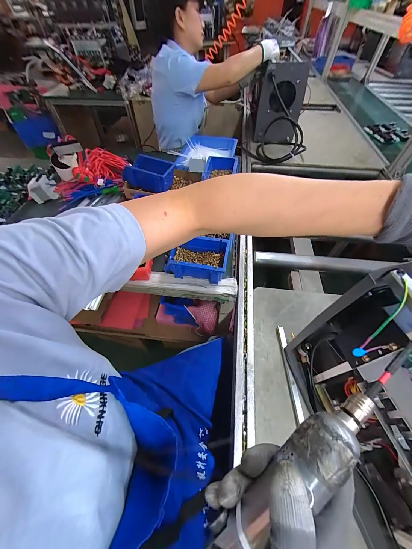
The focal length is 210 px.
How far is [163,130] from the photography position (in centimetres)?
118.4

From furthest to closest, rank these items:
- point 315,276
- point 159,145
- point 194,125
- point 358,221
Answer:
point 159,145 > point 194,125 > point 315,276 > point 358,221

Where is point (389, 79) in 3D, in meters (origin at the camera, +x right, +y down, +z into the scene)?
(1.568, -1.674, 1.800)

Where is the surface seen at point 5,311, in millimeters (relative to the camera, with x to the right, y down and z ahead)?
(-152, 28, 159)

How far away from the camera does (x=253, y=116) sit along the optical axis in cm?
125.2

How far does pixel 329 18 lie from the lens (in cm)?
177.0

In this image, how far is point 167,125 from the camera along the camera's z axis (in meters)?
1.158

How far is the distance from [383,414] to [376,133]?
146.2 centimetres

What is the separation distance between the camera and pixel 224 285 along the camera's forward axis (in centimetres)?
56.0

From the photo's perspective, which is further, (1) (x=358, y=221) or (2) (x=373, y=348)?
(2) (x=373, y=348)

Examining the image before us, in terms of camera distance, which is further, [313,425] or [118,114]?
[118,114]

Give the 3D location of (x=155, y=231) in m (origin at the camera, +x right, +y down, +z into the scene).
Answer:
(-0.056, -0.048, 0.233)

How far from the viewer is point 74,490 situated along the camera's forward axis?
0.164 m

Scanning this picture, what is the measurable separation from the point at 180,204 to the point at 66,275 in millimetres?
135

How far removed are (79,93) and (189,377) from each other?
212.9 cm

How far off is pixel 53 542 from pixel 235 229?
298mm

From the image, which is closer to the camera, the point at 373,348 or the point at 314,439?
the point at 314,439

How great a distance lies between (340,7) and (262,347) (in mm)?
2751

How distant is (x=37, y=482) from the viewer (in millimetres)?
144

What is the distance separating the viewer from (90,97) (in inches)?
61.61

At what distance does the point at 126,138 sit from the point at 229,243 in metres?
2.243

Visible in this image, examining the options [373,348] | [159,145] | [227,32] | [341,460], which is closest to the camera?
[341,460]

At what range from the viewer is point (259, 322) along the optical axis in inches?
20.59
